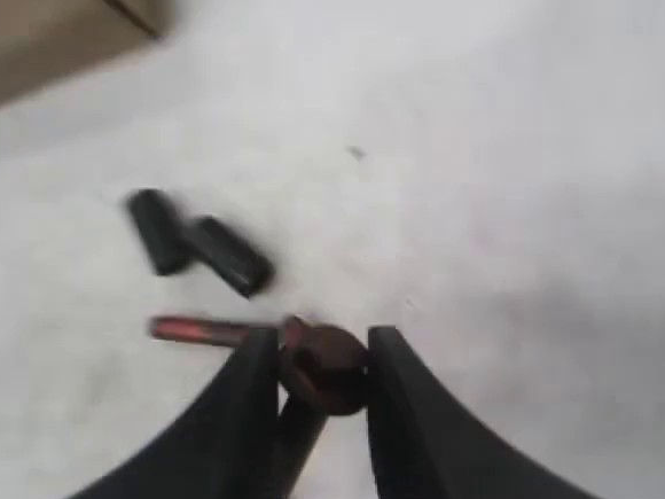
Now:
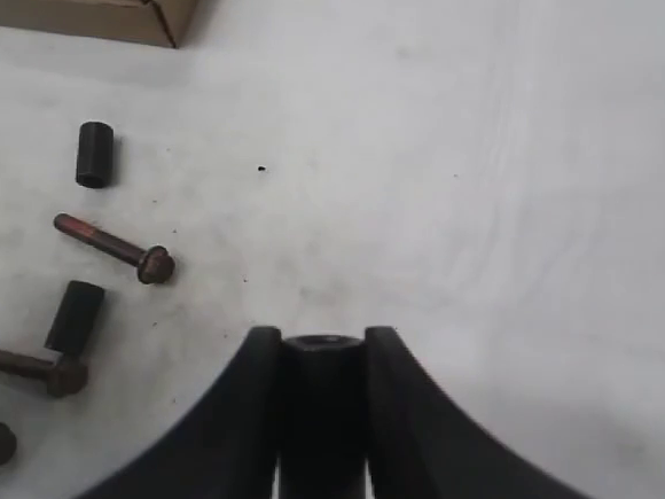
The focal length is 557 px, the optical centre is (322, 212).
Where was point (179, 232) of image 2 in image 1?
[301, 282]
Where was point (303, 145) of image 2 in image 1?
[401, 104]
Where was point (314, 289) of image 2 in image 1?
[513, 288]
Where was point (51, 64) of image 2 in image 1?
[55, 143]
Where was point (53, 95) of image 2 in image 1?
[75, 179]
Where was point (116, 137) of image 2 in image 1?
[169, 198]
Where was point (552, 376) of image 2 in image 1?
out of view
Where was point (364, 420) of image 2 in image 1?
on the gripper
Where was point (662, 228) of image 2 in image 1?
out of view
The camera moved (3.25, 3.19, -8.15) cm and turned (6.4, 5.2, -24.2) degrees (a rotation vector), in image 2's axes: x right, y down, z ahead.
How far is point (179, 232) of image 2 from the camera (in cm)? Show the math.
Same point in image 1: (301, 282)
Lens distortion: small
With the camera's turn undone = (301, 282) rotated by (-6.4, -5.2, 24.2) degrees = (210, 319)
Disparity in y = 319 - 232 = 87 px
Pixels from centre = 319 - 212 = 107 px
Depth = (focal length * move down - pixels from centre * move ahead) / disparity = (557 * 3.19 - 107 * (-8.15)) / 87 = (1776.83 - (-872.05)) / 87 = 2648.88 / 87 = 30.4 cm
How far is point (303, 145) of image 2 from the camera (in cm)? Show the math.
Same point in image 1: (401, 104)
Lens distortion: small
With the camera's turn undone = (401, 104) rotated by (-6.4, -5.2, 24.2) degrees = (374, 197)
Disparity in x = 374 - 303 = 71 px
Pixels from centre = 374 - 322 = 52 px
Depth = (focal length * move right - pixels from centre * move ahead) / disparity = (557 * 3.25 - 52 * (-8.15)) / 71 = (1810.25 - (-423.8)) / 71 = 2234.05 / 71 = 31.5 cm
